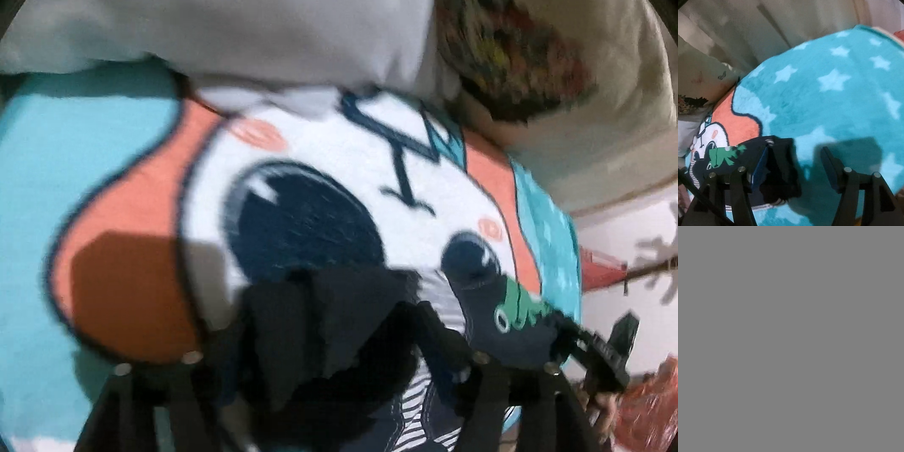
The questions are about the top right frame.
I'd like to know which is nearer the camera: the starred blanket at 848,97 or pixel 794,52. The starred blanket at 848,97.
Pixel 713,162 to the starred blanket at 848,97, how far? Approx. 332 mm.
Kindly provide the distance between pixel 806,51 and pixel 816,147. Approx. 236 mm.
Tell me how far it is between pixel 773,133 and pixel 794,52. Approx. 220 mm.
